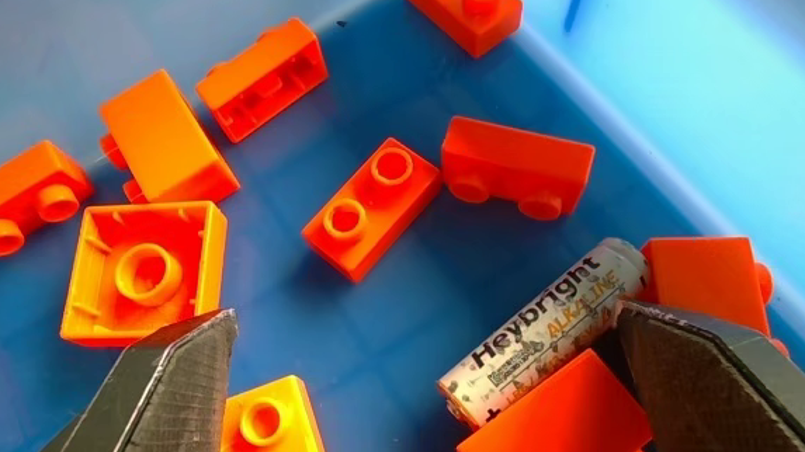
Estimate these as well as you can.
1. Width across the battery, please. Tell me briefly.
It measures about 1.4 cm.
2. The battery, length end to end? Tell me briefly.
Approximately 5.1 cm.
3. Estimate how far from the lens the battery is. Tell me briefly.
Approximately 11.2 cm.
